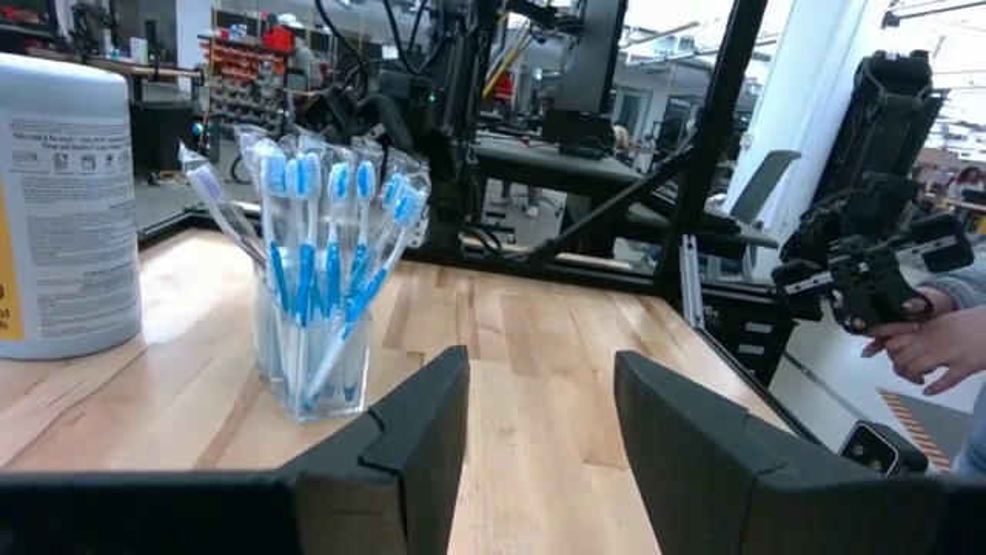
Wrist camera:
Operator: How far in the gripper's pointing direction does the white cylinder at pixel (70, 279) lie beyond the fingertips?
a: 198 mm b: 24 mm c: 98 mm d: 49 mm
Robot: a
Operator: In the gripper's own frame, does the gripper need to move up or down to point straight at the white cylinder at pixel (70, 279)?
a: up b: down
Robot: b
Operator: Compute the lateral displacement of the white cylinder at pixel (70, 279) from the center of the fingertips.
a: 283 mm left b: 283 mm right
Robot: a
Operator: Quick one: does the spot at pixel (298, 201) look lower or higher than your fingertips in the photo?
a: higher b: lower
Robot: a
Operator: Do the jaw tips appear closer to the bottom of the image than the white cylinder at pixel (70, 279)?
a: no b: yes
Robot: b
